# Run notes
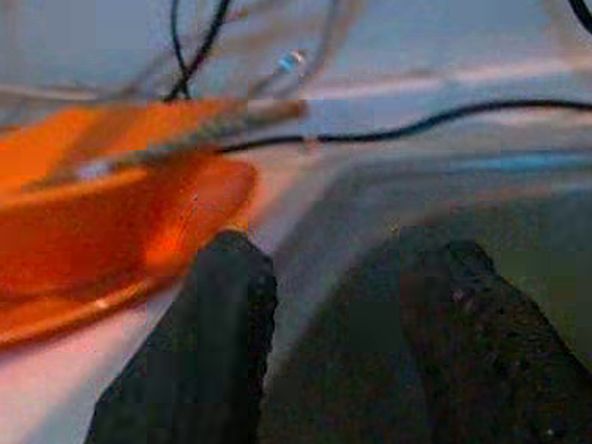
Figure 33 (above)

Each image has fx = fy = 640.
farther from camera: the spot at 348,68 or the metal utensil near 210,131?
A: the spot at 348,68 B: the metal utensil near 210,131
A
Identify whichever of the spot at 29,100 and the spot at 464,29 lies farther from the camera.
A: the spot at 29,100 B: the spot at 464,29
A
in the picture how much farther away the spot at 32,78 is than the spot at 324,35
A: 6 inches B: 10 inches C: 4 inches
C
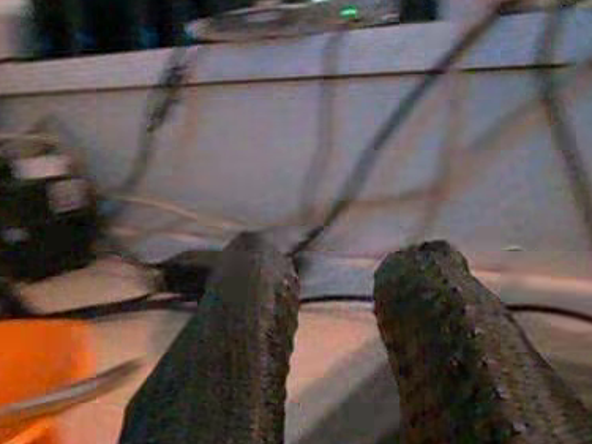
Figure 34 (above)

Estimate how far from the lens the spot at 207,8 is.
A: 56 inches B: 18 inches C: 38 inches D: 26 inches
D
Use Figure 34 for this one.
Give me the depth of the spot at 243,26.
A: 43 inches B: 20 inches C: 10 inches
B
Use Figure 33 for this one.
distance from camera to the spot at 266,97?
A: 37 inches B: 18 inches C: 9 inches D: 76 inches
B
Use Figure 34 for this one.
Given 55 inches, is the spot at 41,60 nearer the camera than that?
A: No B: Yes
B
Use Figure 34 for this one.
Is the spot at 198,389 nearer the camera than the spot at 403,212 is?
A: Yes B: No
A
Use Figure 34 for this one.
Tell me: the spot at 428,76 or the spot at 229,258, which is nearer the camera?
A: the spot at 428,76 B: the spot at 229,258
B
